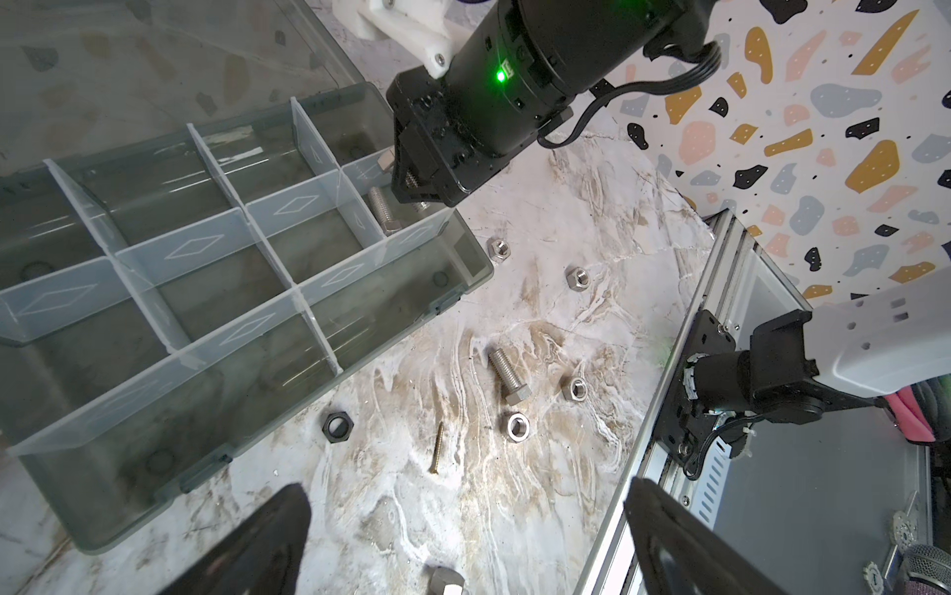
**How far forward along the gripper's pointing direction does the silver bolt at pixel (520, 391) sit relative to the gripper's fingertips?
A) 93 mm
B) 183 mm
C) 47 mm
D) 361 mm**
B) 183 mm

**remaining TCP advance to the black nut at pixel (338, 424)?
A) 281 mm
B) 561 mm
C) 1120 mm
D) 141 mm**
D) 141 mm

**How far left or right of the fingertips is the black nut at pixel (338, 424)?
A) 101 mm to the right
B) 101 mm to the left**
B) 101 mm to the left

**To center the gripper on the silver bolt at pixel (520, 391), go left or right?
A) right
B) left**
A) right

